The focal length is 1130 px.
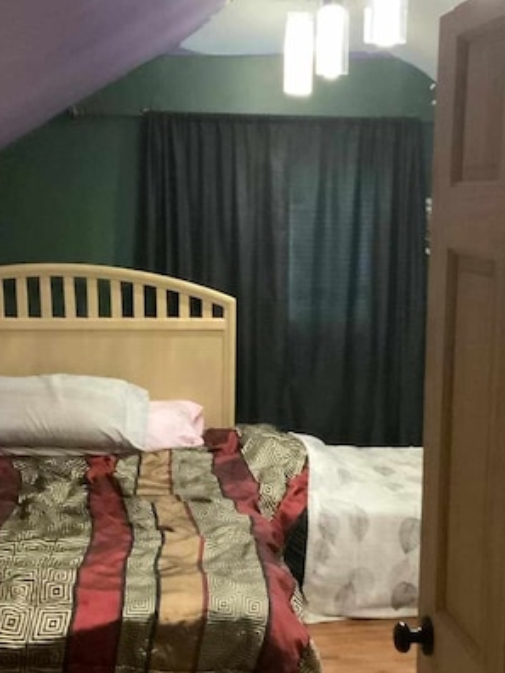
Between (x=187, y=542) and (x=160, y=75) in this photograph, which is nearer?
(x=187, y=542)

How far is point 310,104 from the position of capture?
19.0ft

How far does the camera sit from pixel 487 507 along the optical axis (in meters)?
1.73

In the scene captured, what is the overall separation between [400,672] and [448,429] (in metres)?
2.24

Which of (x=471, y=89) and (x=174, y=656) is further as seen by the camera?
(x=174, y=656)

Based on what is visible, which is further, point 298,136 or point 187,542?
point 298,136

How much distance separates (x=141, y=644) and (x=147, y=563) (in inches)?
14.9

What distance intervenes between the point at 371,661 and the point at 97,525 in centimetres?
109

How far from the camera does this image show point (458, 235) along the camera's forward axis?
1881mm

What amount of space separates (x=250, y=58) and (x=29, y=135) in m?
1.16

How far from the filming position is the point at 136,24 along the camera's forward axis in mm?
4309

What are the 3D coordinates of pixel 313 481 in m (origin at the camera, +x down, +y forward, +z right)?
(0.59, 4.59, 0.25)

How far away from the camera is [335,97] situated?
5794 millimetres

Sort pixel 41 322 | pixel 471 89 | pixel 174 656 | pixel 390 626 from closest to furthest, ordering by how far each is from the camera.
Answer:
pixel 471 89 < pixel 174 656 < pixel 390 626 < pixel 41 322

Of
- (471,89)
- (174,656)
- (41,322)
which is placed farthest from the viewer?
(41,322)

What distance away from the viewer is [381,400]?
584cm

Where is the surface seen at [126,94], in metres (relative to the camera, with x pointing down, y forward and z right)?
(-1.20, 5.68, -0.62)

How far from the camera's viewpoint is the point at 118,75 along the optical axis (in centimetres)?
542

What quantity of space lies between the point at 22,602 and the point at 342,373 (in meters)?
2.84

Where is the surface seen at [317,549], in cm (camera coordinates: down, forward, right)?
(83, 435, 25)

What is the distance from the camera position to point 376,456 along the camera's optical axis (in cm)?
511

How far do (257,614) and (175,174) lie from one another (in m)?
2.90

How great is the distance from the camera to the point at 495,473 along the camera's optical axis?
66.4 inches
